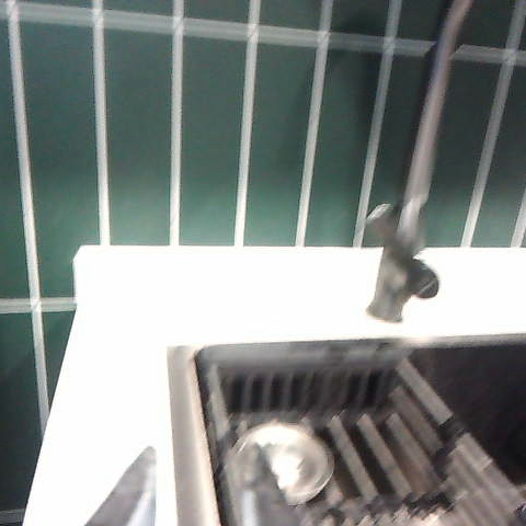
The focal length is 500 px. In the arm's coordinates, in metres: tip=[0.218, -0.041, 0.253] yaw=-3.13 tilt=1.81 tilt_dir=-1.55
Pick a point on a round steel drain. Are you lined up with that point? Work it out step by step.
Round steel drain: pixel (287, 458)
Spot straight below the gripper: below the image
Error right in the image ≈ 0.044 m
Error up in the image ≈ 0.286 m
Image right, in the arm's axes = (cos(yaw), sin(yaw)) = (cos(-3.13), sin(-3.13)) = (-1.000, -0.012)
Image up, in the arm's axes = (-sin(yaw), cos(yaw)) = (0.012, -1.000)
Move = error right * image right + error up * image up = 0.044 * (-1.000, -0.012) + 0.286 * (0.012, -1.000) = (-0.041, -0.287) m
New position = tip + move = (0.218, -0.041) + (-0.041, -0.287) = (0.177, -0.328) m
Distance to move = sqrt((-0.041)^2 + (-0.287)^2) = 0.290 m
Lined up (within 0.02 m)? 0.290 >= 0.02, so no
